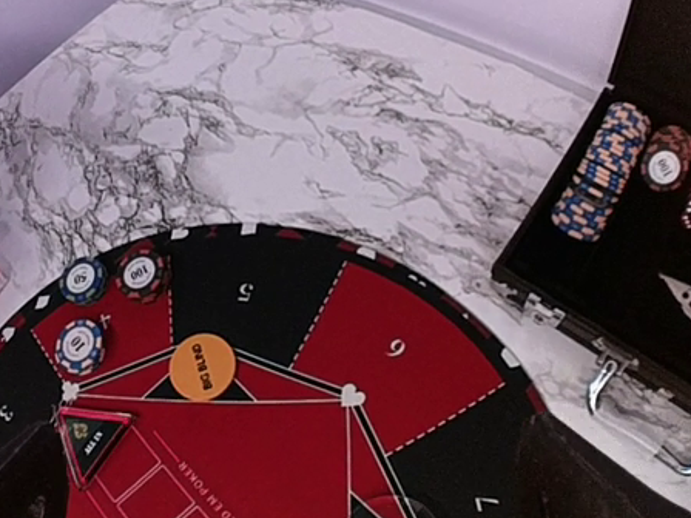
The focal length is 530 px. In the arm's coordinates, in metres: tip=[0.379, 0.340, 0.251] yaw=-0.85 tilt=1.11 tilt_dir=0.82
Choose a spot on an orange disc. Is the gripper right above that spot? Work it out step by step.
Orange disc: pixel (202, 361)
Going straight down, the gripper lands at: (367, 508)
Offset right in the picture ≈ -0.107 m
Offset up in the picture ≈ 0.104 m
Picture right, in the arm's axes = (cos(yaw), sin(yaw)) = (cos(-0.85), sin(-0.85)) = (0.660, -0.751)
Picture up, in the arm's axes = (-sin(yaw), cos(yaw)) = (0.751, 0.660)
Move = offset right × picture right + offset up × picture up = -0.107 × (0.660, -0.751) + 0.104 × (0.751, 0.660) = (0.007, 0.149) m
Target = tip + move = (0.379, 0.340) + (0.007, 0.149) = (0.386, 0.489) m
Length of the move = √(0.007² + 0.149²) = 0.149 m
Lined up (within 0.02 m)? 0.149 ≥ 0.02, so no
